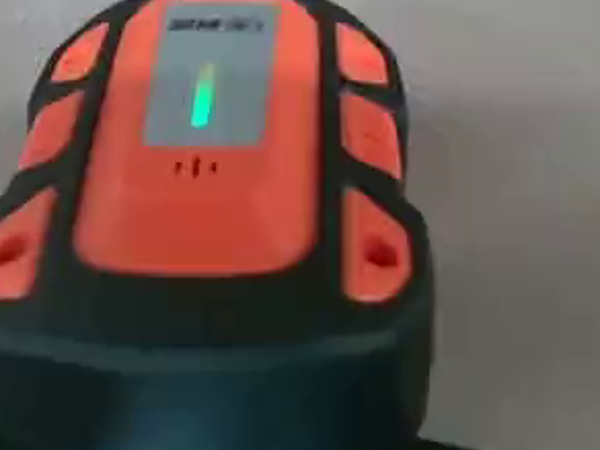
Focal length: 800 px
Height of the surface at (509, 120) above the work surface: 0.0cm
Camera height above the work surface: 21.4cm
